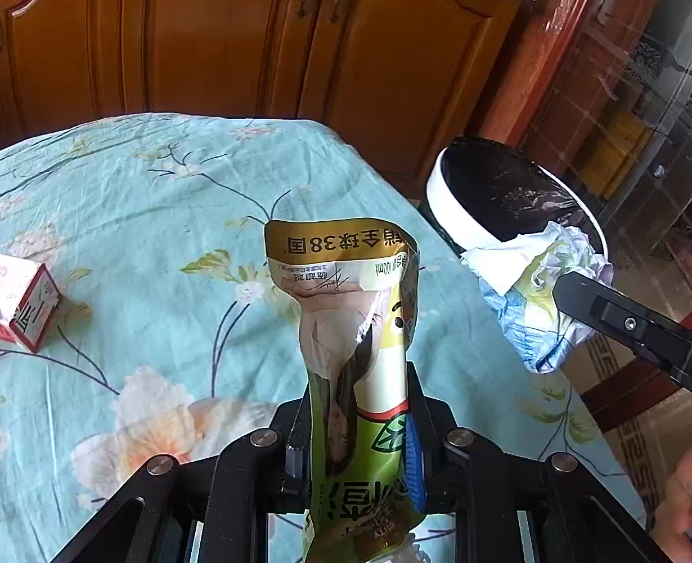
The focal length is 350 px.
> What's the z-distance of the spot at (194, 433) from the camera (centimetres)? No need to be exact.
about 15 cm
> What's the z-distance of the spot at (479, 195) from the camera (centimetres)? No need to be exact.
about 39 cm
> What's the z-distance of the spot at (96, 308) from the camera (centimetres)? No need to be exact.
about 17 cm
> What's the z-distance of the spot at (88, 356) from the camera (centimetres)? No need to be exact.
about 15 cm
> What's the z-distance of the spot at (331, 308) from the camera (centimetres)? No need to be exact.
about 10 cm
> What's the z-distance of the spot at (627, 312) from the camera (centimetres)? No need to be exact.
about 10 cm
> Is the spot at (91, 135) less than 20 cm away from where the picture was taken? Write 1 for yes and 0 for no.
0
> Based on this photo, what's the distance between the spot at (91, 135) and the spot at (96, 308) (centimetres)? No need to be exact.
about 38 cm
